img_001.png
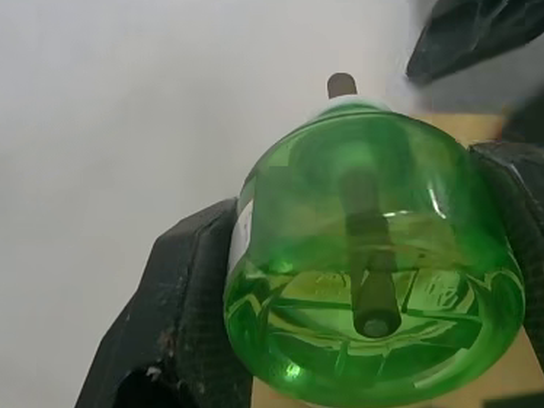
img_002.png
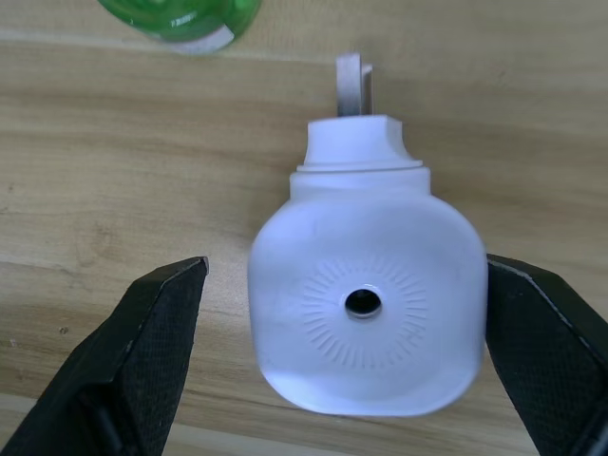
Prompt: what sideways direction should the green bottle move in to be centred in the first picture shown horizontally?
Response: left

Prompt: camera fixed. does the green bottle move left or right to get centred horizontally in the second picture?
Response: right

